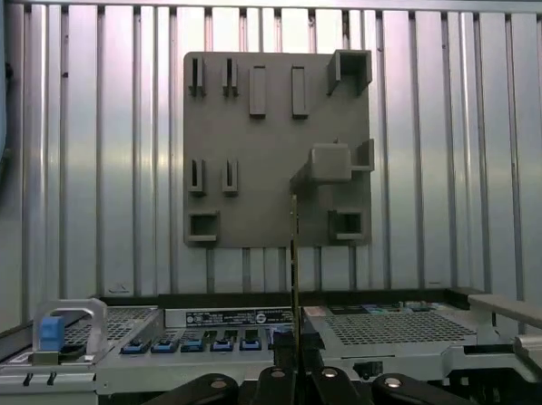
What's farther from the viewpoint: pixel 277,294 or pixel 58,354?
A. pixel 58,354 B. pixel 277,294
=> B
Estimate how far from the lens pixel 399,293 is.
A. 0.384 m B. 0.221 m C. 0.127 m D. 0.669 m
=> A
How far from pixel 464,203 is pixel 58,354?
A. 0.676 m B. 0.419 m C. 0.259 m
=> B
I want to know how far pixel 203,381 is from the camera.
A. 0.055 m B. 0.105 m
=> B
Work out how far pixel 464,203 is from the camera's viewpoint.
A. 0.191 m B. 0.611 m C. 0.414 m D. 0.281 m
=> C
Tell me the distance from the camera to pixel 309,135.
A. 0.403 m B. 0.215 m
=> A
Give the 3D distance separating pixel 277,294 and pixel 8,245.
A. 0.295 m B. 0.170 m
=> A
Guess how far pixel 8,245 is from the lens.
A. 0.089 m B. 0.386 m C. 0.185 m
=> B
